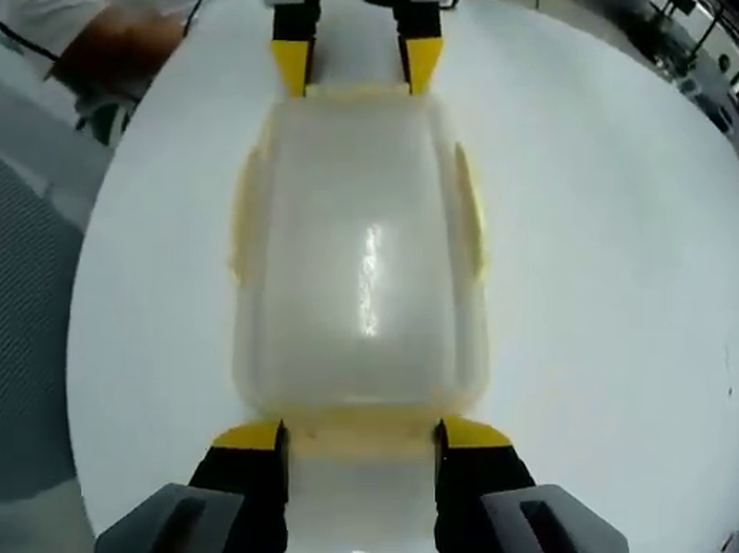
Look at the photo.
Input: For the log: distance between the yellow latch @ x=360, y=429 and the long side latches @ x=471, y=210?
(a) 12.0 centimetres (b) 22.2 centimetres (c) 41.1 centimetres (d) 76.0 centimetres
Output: (a) 12.0 centimetres
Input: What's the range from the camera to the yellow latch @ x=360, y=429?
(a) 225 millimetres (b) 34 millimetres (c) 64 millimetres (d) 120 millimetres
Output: (d) 120 millimetres
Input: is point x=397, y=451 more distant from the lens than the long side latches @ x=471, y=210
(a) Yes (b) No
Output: (b) No
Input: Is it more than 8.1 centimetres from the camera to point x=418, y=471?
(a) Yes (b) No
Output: (a) Yes
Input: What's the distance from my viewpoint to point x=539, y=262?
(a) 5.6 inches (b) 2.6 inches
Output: (a) 5.6 inches
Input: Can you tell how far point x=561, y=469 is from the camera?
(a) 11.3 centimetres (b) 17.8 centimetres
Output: (a) 11.3 centimetres
